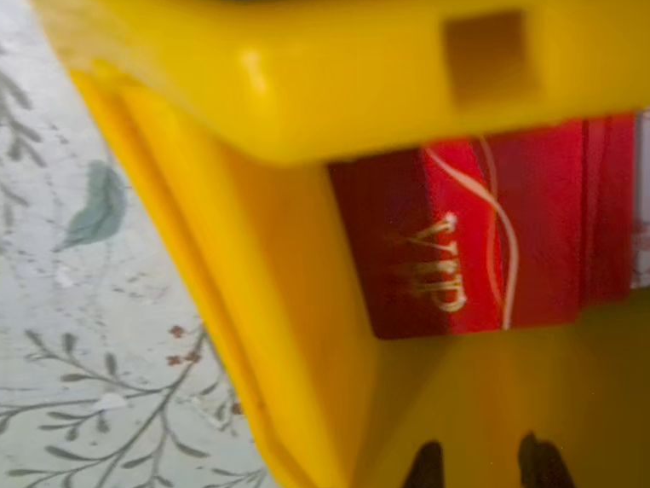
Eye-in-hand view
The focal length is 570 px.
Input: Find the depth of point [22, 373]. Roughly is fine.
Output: ~19 centimeters
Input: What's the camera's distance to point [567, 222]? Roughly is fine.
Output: ~12 centimeters
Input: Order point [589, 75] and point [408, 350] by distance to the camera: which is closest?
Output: point [589, 75]
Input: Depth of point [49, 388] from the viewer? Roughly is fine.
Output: ~19 centimeters
